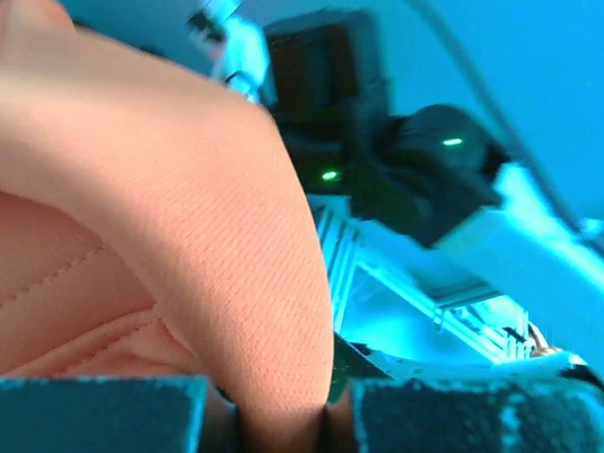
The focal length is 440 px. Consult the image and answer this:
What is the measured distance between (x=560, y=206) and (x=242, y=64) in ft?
0.742

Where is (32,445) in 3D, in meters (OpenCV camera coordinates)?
(-0.019, 0.016, 0.030)

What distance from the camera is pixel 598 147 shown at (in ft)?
1.764

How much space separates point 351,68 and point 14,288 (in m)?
0.203

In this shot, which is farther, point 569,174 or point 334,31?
point 569,174

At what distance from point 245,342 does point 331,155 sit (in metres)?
0.213

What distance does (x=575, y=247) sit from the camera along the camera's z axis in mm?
244

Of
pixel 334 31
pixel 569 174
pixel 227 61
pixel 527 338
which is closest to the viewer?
pixel 334 31

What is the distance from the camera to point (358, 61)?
0.805 feet

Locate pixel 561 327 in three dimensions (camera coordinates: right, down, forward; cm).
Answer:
(15.6, 6.0, 26.3)

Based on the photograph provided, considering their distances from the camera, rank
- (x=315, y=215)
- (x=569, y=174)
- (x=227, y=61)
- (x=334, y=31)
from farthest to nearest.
(x=315, y=215), (x=569, y=174), (x=227, y=61), (x=334, y=31)

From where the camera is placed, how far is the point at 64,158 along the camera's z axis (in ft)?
0.247

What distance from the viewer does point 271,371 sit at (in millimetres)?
71

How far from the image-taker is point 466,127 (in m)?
0.259

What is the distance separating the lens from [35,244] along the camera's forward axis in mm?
98

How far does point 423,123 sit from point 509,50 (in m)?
0.293

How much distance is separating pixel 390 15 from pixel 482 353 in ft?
2.138

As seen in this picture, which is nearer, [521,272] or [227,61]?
[521,272]

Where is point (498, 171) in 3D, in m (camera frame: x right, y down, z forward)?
(0.110, -0.031, 0.249)

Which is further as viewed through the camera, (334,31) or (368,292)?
(368,292)

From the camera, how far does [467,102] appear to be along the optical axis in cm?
53.2

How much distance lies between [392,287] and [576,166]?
0.333 m

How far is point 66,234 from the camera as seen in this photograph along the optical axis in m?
0.097
